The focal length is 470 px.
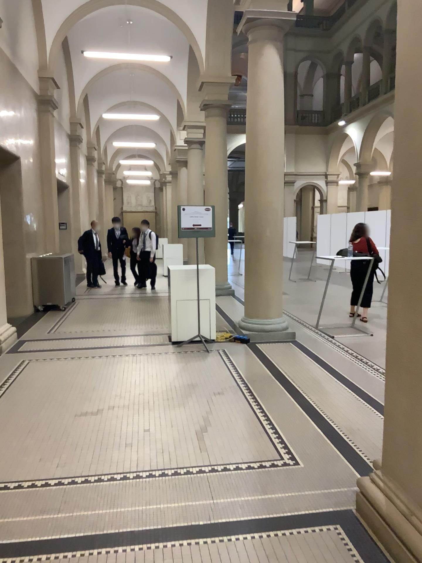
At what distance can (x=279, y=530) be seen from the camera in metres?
2.41

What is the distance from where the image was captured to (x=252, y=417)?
3.76 metres

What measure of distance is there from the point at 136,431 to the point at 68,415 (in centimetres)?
66

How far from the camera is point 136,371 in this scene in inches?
195

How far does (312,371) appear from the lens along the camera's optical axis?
486 cm

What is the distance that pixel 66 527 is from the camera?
2.42m

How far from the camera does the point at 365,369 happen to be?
4.87 meters

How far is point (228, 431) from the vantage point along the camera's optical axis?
3523mm

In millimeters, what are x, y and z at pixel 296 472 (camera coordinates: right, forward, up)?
(540, 2916, -1231)

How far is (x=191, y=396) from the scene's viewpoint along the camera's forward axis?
426 centimetres

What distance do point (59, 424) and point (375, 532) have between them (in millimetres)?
2401

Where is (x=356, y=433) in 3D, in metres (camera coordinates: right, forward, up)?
(1.08, 3.46, -1.17)

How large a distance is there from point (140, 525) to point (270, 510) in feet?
2.30

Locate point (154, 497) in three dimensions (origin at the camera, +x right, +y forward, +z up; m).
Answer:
(-0.32, 2.68, -1.27)

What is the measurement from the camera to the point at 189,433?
11.4 feet
